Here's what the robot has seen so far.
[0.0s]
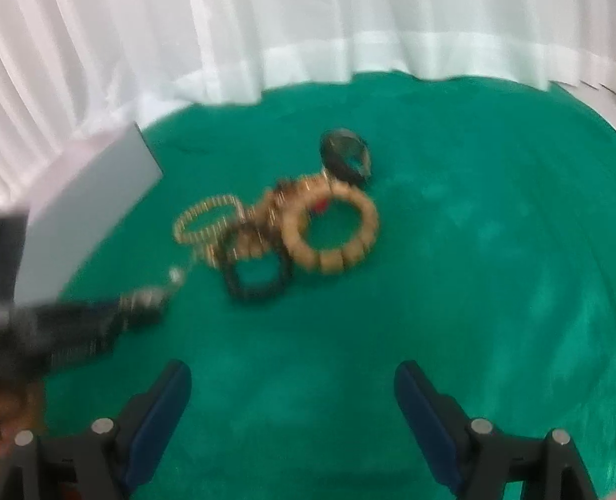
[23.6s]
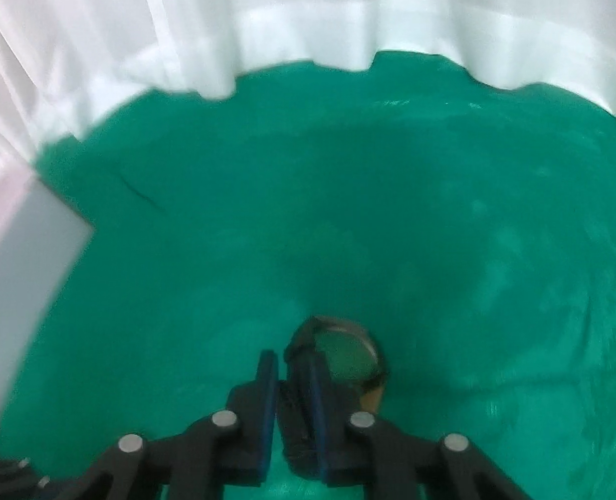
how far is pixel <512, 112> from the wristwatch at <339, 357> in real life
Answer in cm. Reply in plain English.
Roughly 29.6 centimetres.
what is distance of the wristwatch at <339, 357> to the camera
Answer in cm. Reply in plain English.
It's about 13.1 centimetres away.
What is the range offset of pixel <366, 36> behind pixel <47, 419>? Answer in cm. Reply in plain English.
Around 9.8 centimetres deeper.
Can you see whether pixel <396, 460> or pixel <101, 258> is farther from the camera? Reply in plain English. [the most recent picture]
Pixel <101, 258>, by depth.
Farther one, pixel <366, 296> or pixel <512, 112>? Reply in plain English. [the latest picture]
Probably pixel <512, 112>.
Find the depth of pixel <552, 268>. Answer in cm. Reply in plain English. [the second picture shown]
The camera is 16.0 centimetres from pixel <552, 268>.
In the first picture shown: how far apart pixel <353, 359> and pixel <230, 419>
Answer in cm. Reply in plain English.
I'd say 8.7 centimetres.
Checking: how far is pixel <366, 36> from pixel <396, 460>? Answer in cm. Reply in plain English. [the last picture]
roughly 37.1 centimetres
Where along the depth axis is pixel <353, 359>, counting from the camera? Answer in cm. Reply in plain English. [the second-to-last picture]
Depth: 18.0 centimetres.
